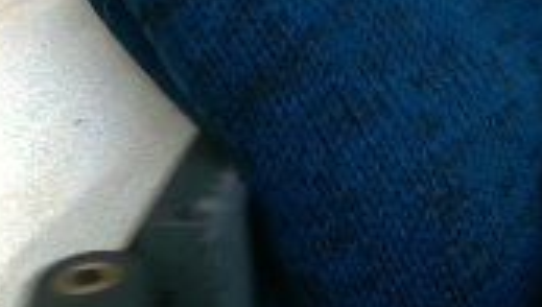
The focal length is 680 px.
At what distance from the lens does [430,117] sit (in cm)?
8.0

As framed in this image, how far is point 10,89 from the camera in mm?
115

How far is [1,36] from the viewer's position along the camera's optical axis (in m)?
0.116

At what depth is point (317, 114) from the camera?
0.079 metres

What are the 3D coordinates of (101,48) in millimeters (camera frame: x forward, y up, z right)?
(117, 18, -28)

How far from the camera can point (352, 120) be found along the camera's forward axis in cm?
7.9

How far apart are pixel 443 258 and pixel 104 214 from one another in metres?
0.056

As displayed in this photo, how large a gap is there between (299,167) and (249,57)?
14mm

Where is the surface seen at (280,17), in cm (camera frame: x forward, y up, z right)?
(8.0, 1.6, 0.1)

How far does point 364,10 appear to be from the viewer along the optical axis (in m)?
0.082

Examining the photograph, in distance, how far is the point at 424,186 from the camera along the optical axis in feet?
0.256

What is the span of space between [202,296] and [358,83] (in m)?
0.030

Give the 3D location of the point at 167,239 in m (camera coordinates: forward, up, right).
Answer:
(0.072, -0.009, -0.010)

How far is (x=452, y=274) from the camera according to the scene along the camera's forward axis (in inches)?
3.07

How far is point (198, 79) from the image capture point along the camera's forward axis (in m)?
0.082
